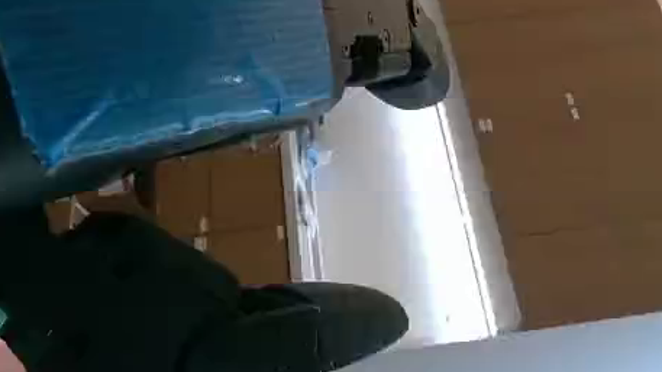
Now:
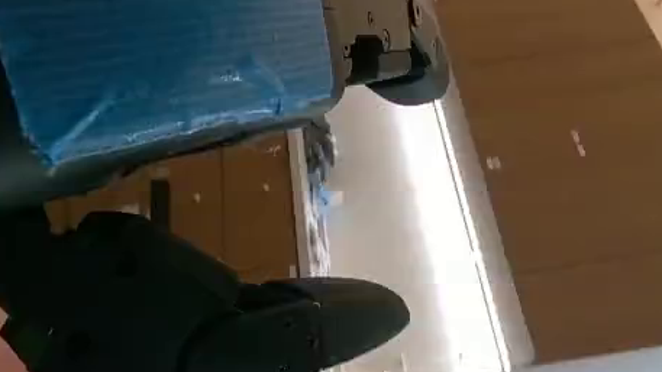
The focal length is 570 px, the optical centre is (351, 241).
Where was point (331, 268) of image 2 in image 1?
[319, 231]
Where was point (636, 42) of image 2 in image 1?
[635, 3]
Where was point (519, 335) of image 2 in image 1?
[506, 299]
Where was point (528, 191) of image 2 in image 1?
[519, 155]
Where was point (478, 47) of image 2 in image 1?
[474, 4]
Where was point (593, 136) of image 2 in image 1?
[588, 99]
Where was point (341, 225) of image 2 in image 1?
[329, 186]
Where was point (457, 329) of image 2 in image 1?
[444, 292]
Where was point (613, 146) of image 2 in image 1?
[607, 110]
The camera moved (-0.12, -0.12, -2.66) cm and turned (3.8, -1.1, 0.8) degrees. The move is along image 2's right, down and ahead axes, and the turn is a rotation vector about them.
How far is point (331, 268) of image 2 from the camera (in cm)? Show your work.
Same point in image 1: (319, 231)
Lens distortion: small
Corrected for the turn = (319, 231) rotated by (-3.8, 1.1, -0.8) degrees = (330, 269)
Parallax in x = 330 - 331 = -1 px, too small to triangulate
Depth: about 229.6 cm
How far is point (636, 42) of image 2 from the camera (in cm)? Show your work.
Same point in image 1: (635, 3)
Lens distortion: small
Corrected for the turn = (635, 3) rotated by (-3.8, 1.1, -0.8) degrees = (638, 40)
Parallax in x = 638 - 636 = 2 px, too small to triangulate
Depth: about 254.4 cm
